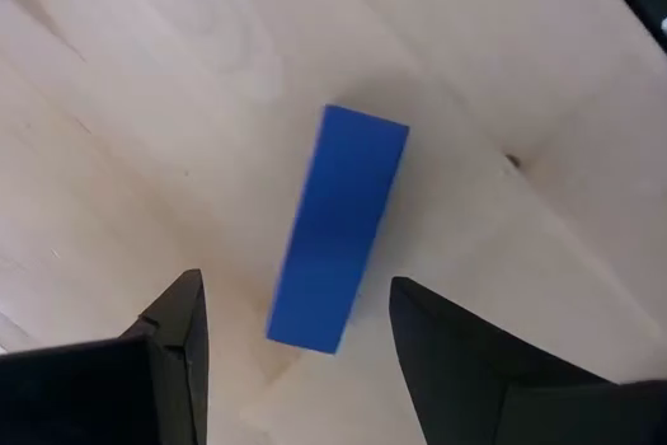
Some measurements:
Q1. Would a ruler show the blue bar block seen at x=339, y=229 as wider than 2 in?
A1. No

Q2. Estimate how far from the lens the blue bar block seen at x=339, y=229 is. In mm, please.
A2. Around 119 mm.

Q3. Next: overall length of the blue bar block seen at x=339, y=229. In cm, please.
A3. Roughly 7.2 cm at its longest.

